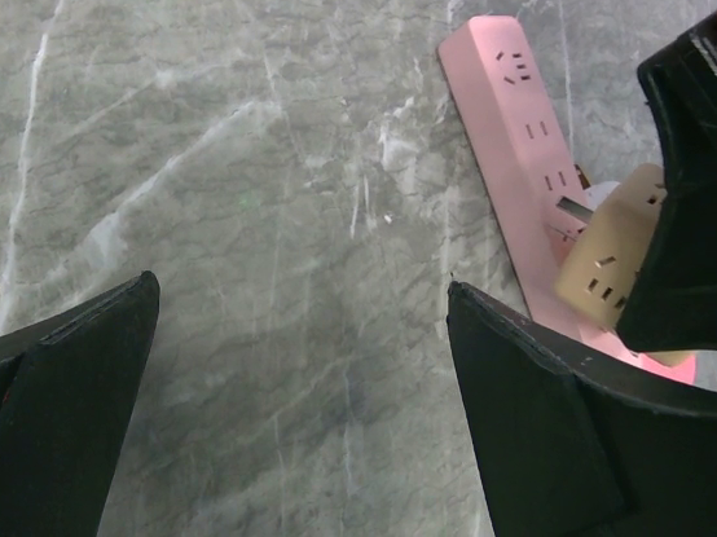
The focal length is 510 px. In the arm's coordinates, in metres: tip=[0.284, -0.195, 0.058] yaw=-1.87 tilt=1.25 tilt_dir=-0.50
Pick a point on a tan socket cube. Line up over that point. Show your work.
Tan socket cube: pixel (599, 271)
Where the gripper would land: (240, 310)
Error right in the picture ≈ 0.138 m
Error up in the picture ≈ 0.022 m
Picture right, in the arm's axes = (cos(yaw), sin(yaw)) = (cos(-1.87), sin(-1.87)) = (-0.295, -0.956)
Picture up, in the arm's axes = (-sin(yaw), cos(yaw)) = (0.956, -0.295)
Move = error right × picture right + error up × picture up = 0.138 × (-0.295, -0.956) + 0.022 × (0.956, -0.295) = (-0.020, -0.138) m
Target = tip + move = (0.284, -0.195) + (-0.020, -0.138) = (0.264, -0.333) m
Distance to move = √((-0.020)² + (-0.138)²) = 0.139 m
Lined up before moving (within 0.02 m)? 0.139 ≥ 0.02, so no
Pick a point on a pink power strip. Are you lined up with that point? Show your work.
Pink power strip: pixel (524, 161)
Where the gripper would land: (240, 310)
Error right in the picture ≈ 0.131 m
Error up in the picture ≈ 0.080 m
Picture right, in the arm's axes = (cos(yaw), sin(yaw)) = (cos(-1.87), sin(-1.87)) = (-0.295, -0.956)
Picture up, in the arm's axes = (-sin(yaw), cos(yaw)) = (0.956, -0.295)
Move = error right × picture right + error up × picture up = 0.131 × (-0.295, -0.956) + 0.080 × (0.956, -0.295) = (0.038, -0.149) m
Target = tip + move = (0.284, -0.195) + (0.038, -0.149) = (0.322, -0.344) m
Distance to move = √(0.038² + (-0.149)²) = 0.154 m
Lined up (within 0.02 m)? 0.154 ≥ 0.02, so no
